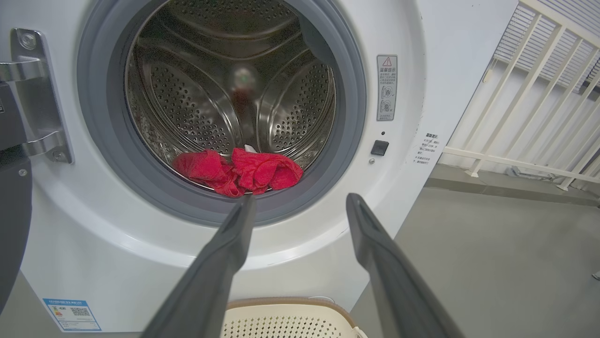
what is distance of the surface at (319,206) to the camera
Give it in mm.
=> The camera is 413 millimetres from the surface at (319,206).
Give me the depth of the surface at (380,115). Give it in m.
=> Looks like 0.336 metres.
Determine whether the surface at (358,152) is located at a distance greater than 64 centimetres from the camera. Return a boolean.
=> false
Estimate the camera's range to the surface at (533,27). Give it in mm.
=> The depth is 1077 millimetres.
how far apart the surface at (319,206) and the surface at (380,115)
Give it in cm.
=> Just about 18.3 centimetres.
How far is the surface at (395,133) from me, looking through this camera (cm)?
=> Estimated at 35.1 centimetres.
